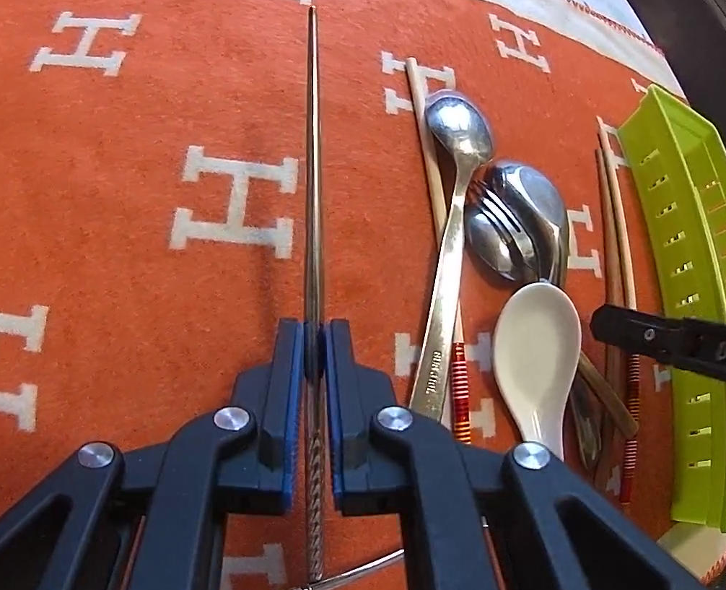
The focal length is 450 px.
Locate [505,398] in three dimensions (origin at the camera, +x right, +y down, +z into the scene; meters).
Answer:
(0.060, 0.045, 0.177)

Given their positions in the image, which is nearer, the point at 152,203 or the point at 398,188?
the point at 152,203

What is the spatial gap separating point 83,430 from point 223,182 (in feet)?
0.355

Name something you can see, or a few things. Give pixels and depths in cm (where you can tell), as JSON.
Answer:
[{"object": "white ceramic spoon", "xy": [537, 356], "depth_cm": 17.9}, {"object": "fork", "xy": [501, 219], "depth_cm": 19.2}, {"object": "long metal chopstick", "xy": [312, 162]}, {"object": "orange cloth", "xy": [74, 204], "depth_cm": 13.9}]

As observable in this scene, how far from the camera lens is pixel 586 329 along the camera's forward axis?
21.3 cm

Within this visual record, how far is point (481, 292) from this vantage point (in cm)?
19.4

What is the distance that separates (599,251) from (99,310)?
0.250m

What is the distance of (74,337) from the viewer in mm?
130

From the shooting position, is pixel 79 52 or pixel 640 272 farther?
pixel 640 272

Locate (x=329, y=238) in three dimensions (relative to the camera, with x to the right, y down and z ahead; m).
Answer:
(-0.013, -0.022, 0.174)

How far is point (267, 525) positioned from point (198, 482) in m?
0.088

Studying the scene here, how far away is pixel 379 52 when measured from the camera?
21.2 centimetres

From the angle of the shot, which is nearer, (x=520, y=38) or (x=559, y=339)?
(x=559, y=339)

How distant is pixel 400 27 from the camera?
22.4 cm

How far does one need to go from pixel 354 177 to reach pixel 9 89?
6.49 inches

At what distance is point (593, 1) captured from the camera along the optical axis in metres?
0.365

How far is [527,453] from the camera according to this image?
77 millimetres

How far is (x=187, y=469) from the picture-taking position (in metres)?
0.069
